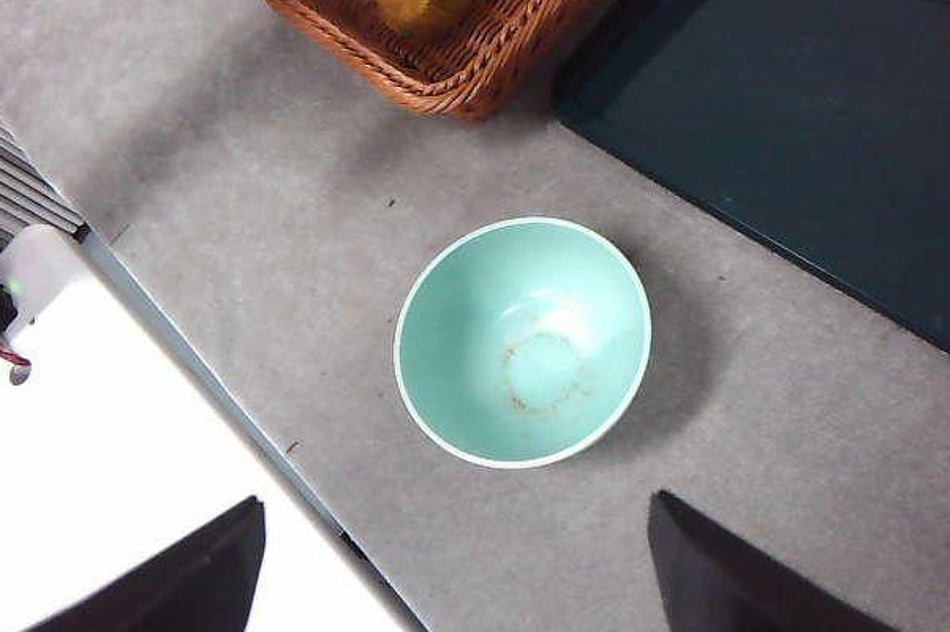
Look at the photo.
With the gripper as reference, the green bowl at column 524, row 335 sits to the right.
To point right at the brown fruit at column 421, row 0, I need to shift 0.02 m left and 0.11 m up.
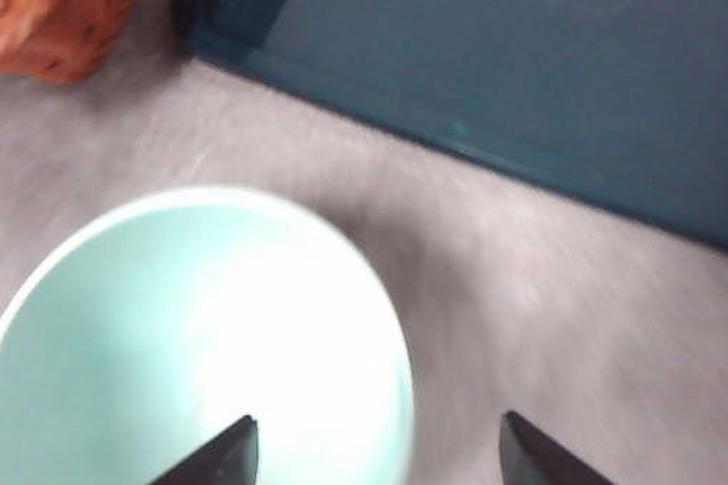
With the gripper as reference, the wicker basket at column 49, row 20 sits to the left.
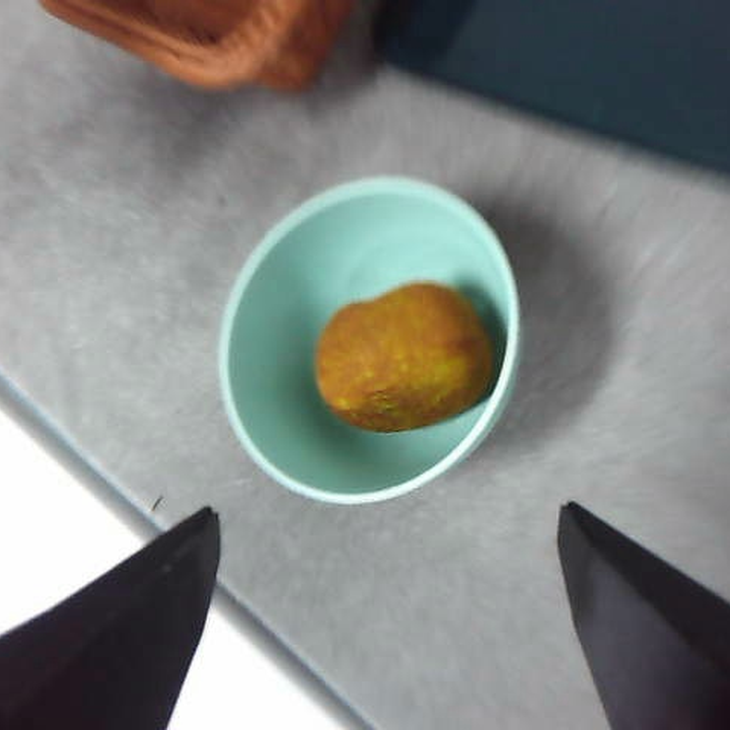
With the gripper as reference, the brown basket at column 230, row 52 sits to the left.
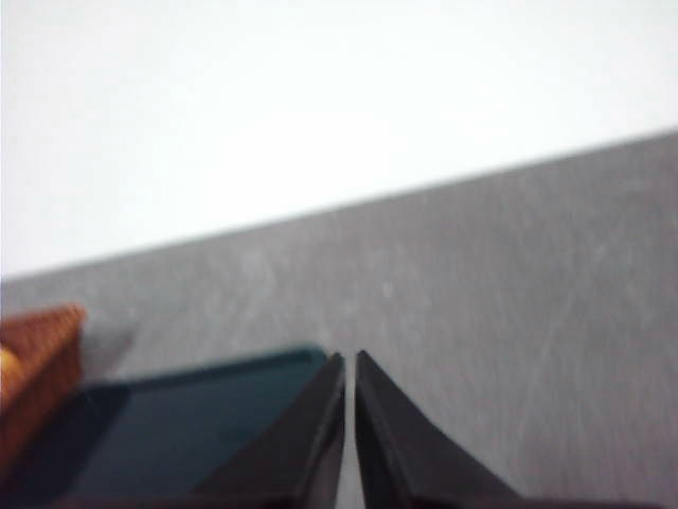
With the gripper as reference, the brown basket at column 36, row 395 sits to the left.
